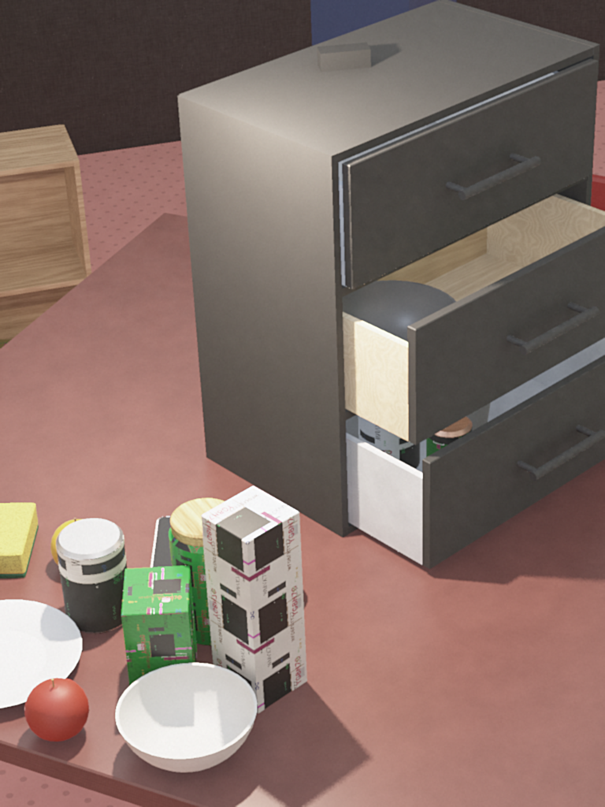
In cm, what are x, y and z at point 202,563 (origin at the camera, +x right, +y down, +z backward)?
(-10.6, 17.0, -184.3)

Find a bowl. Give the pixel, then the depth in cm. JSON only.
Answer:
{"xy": [187, 715], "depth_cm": 180.4}

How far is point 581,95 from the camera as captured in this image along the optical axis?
2.057 metres

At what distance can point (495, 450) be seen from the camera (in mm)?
1995

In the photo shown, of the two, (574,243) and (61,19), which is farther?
(61,19)

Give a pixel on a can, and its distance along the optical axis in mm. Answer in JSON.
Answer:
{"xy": [92, 574], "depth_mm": 1886}

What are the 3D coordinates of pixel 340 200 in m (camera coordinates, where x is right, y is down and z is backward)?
(0.041, -0.217, -1.858)

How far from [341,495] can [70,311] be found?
71.0 centimetres

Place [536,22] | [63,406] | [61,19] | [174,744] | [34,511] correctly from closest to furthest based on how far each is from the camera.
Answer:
[174,744] → [34,511] → [63,406] → [61,19] → [536,22]

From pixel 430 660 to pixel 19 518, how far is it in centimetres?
53.1

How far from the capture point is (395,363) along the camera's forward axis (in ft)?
6.223

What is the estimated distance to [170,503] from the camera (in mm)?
2146

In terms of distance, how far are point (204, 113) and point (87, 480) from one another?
51.4cm

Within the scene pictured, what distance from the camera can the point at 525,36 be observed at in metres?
2.097

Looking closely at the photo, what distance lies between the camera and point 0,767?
3018 millimetres

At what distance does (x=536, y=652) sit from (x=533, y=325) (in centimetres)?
37.6

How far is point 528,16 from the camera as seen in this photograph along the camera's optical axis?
545.3 centimetres

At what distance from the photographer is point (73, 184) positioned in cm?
339.3

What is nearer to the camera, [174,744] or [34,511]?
[174,744]
